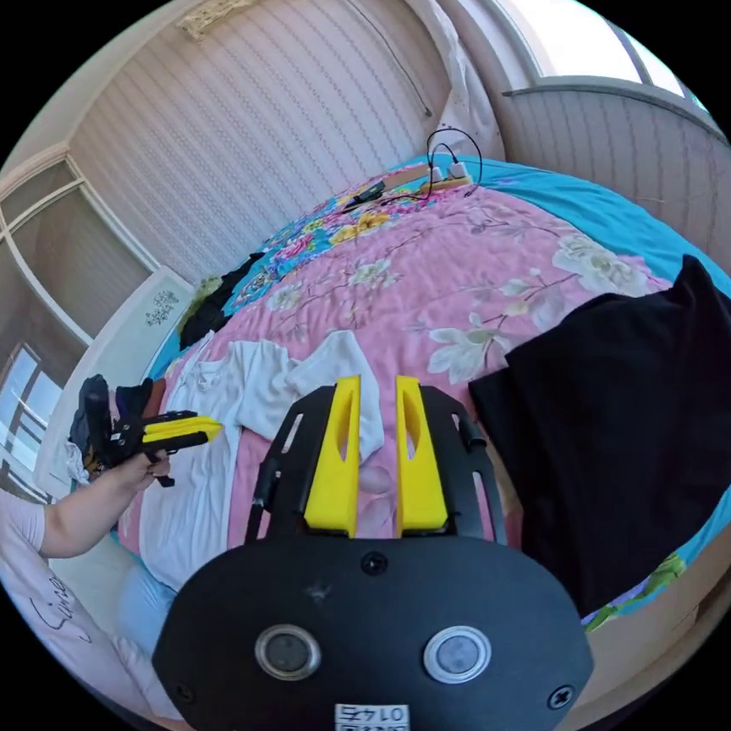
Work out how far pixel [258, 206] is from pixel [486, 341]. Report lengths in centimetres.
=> 170.4 cm.
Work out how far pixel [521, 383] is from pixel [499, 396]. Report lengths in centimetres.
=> 2.2 cm.
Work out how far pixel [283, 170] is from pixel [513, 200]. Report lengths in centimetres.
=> 142.8 cm.
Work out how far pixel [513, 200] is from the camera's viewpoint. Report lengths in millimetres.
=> 378 mm.
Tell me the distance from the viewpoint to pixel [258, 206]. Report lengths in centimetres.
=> 129.9 cm.
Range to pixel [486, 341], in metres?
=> 0.233 m.
